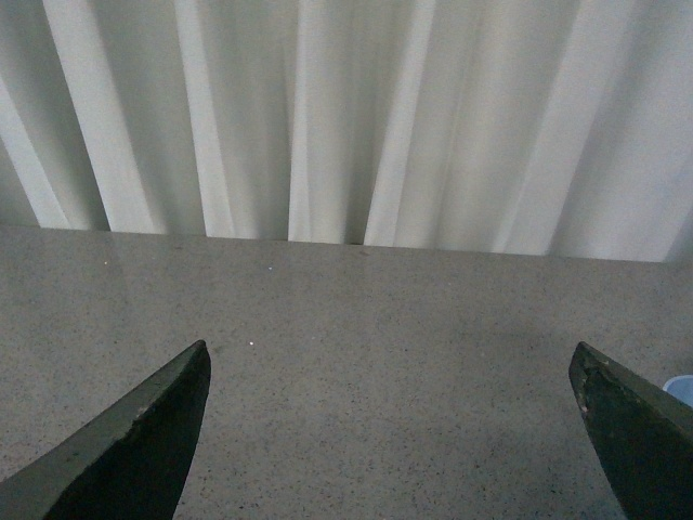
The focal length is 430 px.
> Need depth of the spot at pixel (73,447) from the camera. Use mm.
Depth: 65 mm.
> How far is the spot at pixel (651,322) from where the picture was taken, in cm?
Looks like 54.8 cm.
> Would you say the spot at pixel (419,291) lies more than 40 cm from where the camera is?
yep
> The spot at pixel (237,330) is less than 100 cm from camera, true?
yep
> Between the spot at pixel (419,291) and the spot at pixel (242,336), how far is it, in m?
Straight line: 0.242 m.
